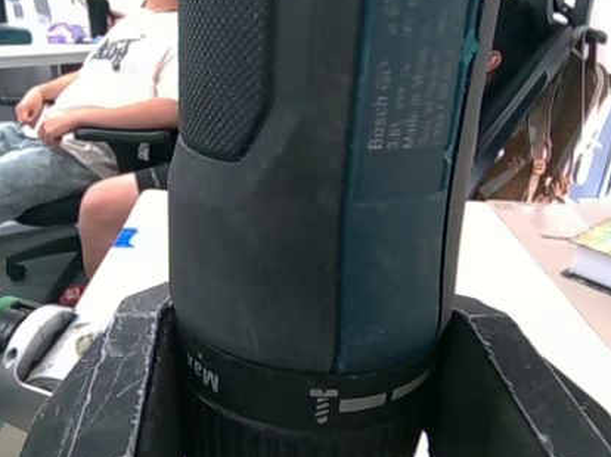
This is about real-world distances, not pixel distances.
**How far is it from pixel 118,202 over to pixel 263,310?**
Taking depth into account, pixel 118,202 and pixel 263,310 are 1239 mm apart.

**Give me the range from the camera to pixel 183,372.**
Pixel 183,372 appears at a camera distance of 78 mm.

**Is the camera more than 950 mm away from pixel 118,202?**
yes

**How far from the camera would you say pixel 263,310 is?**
In this image, the depth of pixel 263,310 is roughly 67 mm.

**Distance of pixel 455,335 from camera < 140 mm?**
yes

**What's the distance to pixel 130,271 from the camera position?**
The z-distance from the camera to pixel 130,271 is 502 mm.

